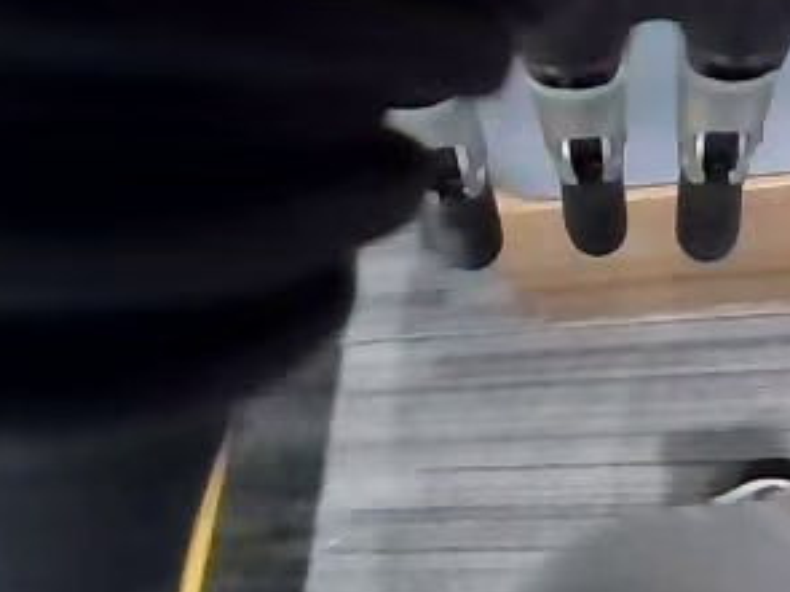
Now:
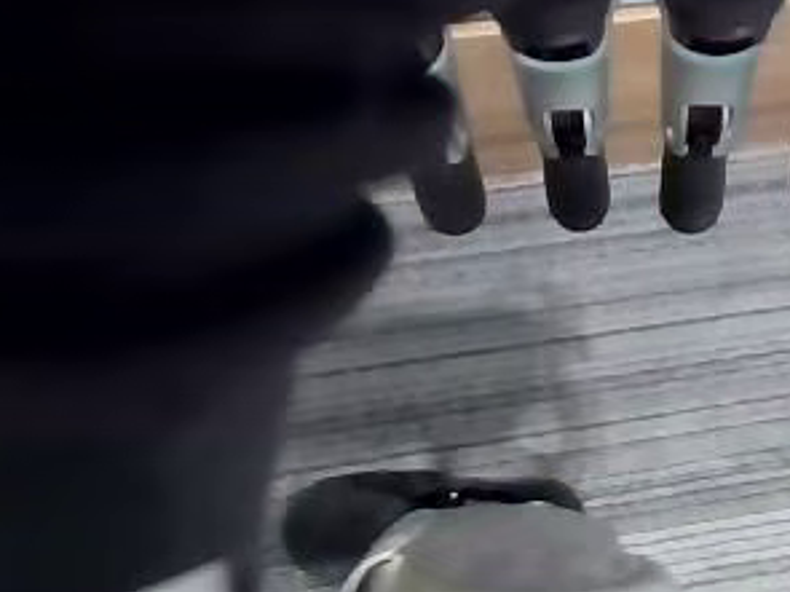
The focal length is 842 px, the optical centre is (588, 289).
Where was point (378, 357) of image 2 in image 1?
[610, 458]
